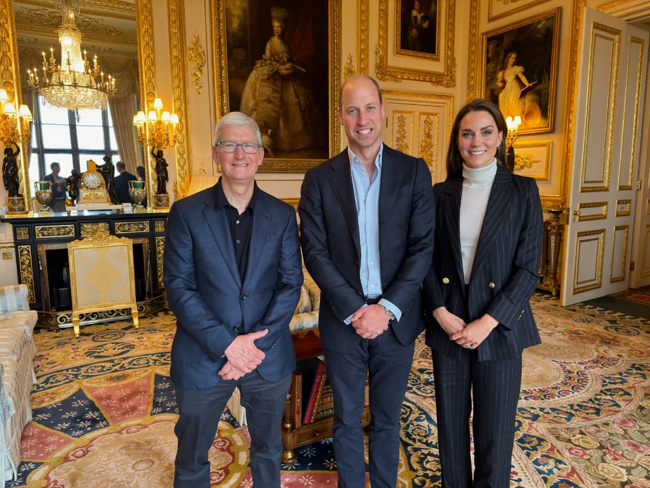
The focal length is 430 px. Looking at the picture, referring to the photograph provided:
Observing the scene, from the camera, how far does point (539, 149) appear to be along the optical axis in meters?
5.73

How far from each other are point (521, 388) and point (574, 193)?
268cm

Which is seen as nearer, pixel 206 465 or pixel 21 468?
pixel 206 465

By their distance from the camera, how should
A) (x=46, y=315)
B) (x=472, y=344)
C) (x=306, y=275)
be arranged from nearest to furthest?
(x=472, y=344)
(x=306, y=275)
(x=46, y=315)

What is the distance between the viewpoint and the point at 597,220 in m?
5.09

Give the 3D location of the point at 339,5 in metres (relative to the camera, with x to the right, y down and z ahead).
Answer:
(0.20, -3.26, 5.88)

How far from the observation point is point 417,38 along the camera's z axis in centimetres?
652

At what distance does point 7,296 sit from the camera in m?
3.07

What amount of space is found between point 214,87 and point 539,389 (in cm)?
469

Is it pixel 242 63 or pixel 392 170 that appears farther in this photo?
pixel 242 63

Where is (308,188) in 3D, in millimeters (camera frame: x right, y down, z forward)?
(-65, -224, 1737)

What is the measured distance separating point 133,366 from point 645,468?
3.43 m

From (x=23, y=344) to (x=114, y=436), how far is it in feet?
2.90

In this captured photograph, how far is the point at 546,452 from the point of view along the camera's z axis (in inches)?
91.9

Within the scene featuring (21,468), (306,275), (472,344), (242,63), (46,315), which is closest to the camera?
(472,344)

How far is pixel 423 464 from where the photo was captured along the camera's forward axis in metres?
2.21

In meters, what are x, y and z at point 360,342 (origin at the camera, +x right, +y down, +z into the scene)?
(0.14, 0.38, 1.68)

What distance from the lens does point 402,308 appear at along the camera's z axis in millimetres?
1620

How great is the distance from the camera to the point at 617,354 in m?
3.68

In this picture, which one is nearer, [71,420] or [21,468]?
[21,468]

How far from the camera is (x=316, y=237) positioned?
171cm

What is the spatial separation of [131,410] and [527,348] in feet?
10.6

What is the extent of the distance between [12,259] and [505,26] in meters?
6.84
